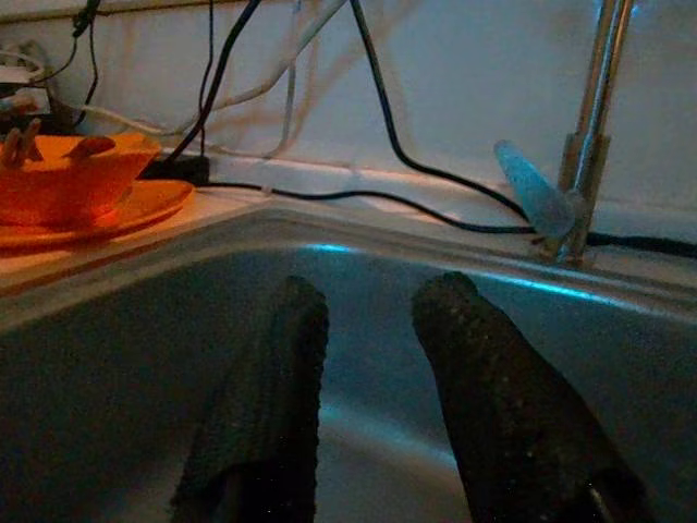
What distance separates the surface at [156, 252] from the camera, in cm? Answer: ~30.6 centimetres
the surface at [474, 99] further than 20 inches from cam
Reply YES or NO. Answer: NO
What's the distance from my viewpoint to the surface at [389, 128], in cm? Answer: ~31.5 centimetres
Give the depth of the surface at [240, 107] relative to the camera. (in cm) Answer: ~46.7 centimetres
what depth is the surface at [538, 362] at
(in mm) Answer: ~69 millimetres
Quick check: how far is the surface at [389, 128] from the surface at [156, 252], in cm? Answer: ~18.7 centimetres
